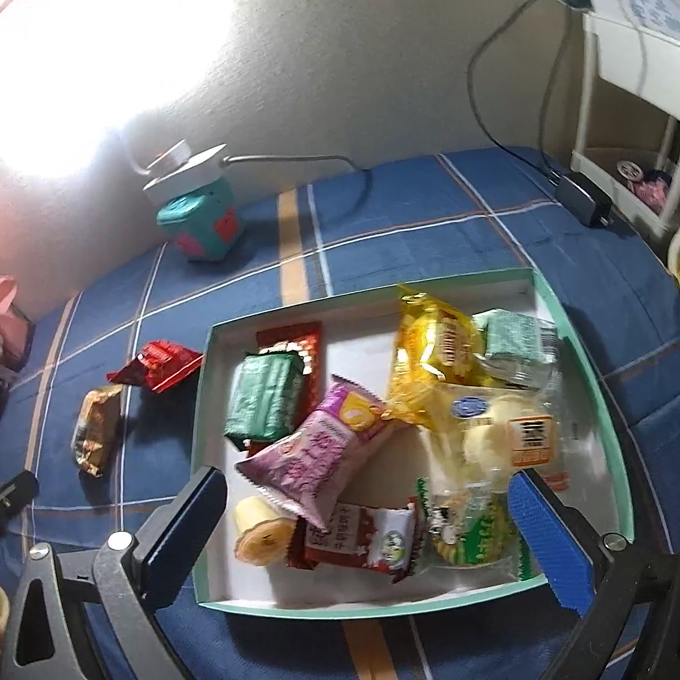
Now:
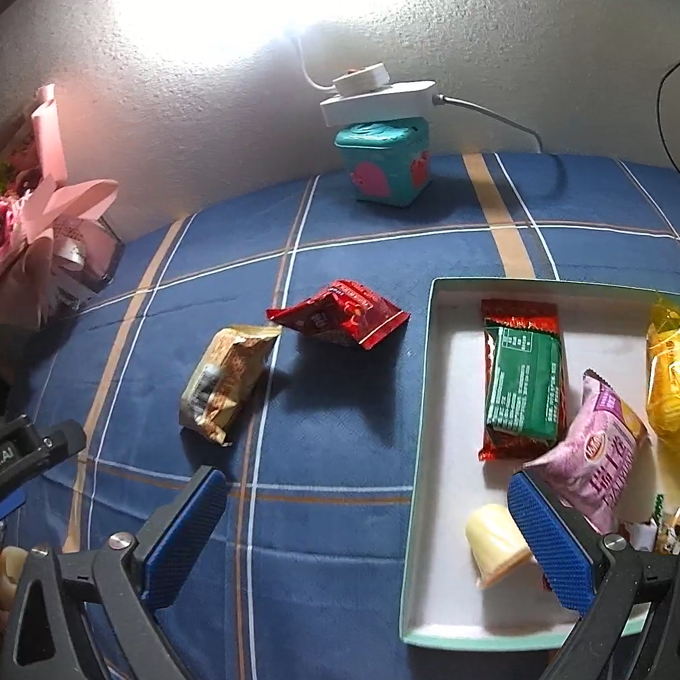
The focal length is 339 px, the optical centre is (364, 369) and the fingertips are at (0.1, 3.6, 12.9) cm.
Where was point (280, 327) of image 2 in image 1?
[121, 384]
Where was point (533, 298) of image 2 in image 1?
[297, 321]
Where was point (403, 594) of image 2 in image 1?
[195, 572]
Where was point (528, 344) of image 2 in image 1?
[264, 366]
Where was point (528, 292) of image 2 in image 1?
[291, 317]
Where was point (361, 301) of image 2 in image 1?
[161, 356]
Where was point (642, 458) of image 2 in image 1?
[402, 445]
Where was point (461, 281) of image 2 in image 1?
[233, 323]
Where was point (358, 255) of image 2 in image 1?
[181, 313]
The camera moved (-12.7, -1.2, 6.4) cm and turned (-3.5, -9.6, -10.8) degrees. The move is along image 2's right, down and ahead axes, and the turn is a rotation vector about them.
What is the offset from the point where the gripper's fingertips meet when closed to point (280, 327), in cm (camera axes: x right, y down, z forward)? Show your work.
In image 1: (121, 384)
Lens distortion: too large to triangulate
Depth by eye ≈ 25.2 cm
Right of the camera = (x - centre x) × depth / focal length = (280 - 364) × 25.2 / 339 = -6.2 cm
Down from the camera = (y - centre y) × depth / focal length = (327 - 369) × 25.2 / 339 = -3.1 cm
Offset = (right, down, depth) - fingertips = (-6.2, -3.1, 25.2) - (0.1, 3.6, 12.9) = (-6.3, -6.7, 12.3) cm
Is that point where the fingertips would close? no
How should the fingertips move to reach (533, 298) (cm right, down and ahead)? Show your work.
In image 1: (297, 321)
Lens distortion: too large to triangulate
Depth by eye ≈ 22.9 cm
Right of the camera ≈ 12.7 cm
Down from the camera ≈ -5.3 cm
Offset = (right, down, depth) - fingertips = (12.7, -5.3, 22.9) - (0.1, 3.6, 12.9) = (12.6, -8.9, 10.0) cm
Is that point where the fingertips would close? no
